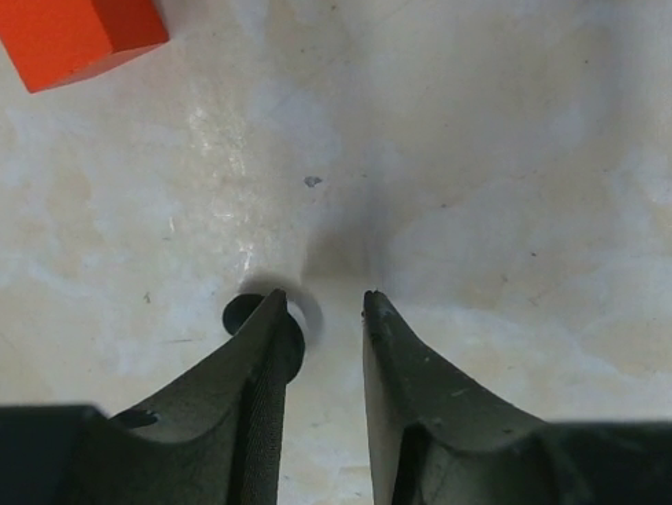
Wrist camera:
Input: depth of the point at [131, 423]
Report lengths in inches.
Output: I'd estimate 2.8 inches.
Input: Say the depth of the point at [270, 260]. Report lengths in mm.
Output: It's roughly 160 millimeters from the lens.
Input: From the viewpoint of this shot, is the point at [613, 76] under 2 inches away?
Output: Nope.
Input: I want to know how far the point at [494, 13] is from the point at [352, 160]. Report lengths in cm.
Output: Just about 4.5 centimeters.
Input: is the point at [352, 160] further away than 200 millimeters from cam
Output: Nope.
